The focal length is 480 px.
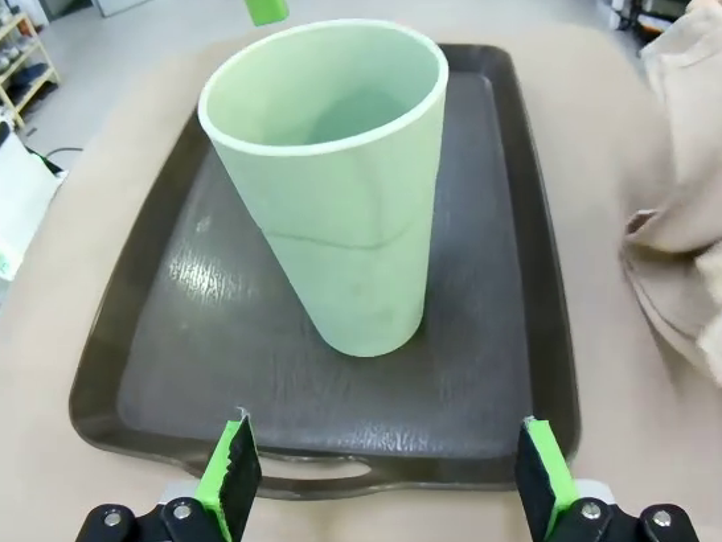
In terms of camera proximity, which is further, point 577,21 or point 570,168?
point 577,21

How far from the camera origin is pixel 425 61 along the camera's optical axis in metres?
0.165

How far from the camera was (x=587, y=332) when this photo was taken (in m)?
0.254

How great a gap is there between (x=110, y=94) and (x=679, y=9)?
10.077 ft

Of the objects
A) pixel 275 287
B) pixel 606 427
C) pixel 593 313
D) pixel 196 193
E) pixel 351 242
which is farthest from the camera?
pixel 196 193

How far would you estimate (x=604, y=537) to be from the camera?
0.258 feet

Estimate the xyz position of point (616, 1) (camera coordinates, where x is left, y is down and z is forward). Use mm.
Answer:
(-1344, -1464, 2030)

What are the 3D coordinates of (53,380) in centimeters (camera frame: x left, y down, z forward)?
(22.1, 7.5, 28.9)

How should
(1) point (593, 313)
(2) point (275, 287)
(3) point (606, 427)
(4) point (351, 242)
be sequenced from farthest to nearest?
1. (2) point (275, 287)
2. (1) point (593, 313)
3. (3) point (606, 427)
4. (4) point (351, 242)

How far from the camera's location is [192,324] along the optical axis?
0.964 ft

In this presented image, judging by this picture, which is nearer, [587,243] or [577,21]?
[587,243]

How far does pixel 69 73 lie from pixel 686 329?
3661mm

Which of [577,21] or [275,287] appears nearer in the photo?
[275,287]

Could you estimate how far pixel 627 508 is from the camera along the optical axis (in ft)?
0.634

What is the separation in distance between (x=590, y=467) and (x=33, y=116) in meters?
3.348

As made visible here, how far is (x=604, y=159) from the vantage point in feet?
1.103

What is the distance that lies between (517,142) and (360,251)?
0.717ft

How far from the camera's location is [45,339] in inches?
12.25

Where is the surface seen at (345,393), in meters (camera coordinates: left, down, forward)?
(0.008, 0.066, 0.253)

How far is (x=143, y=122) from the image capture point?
0.460 metres

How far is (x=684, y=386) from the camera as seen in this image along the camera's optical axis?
0.224 m

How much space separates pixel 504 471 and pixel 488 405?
37 mm

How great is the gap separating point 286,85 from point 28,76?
341.7 centimetres
